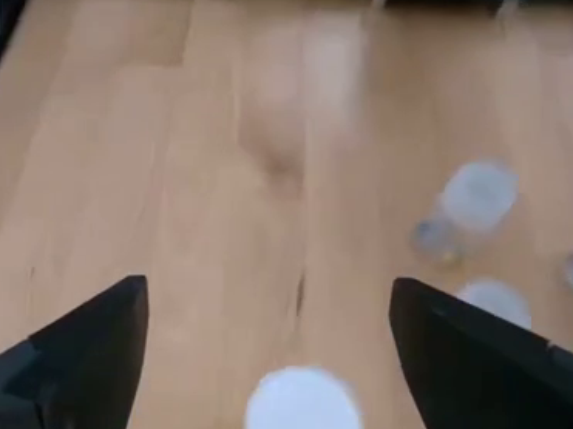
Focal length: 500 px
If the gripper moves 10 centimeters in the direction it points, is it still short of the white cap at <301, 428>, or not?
no
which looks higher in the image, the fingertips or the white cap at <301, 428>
In the image, the fingertips appear higher than the white cap at <301, 428>.
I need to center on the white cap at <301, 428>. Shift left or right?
My answer: right.
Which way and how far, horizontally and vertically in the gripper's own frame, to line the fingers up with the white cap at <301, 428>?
Move 2.0 centimeters right and 8.3 centimeters down.
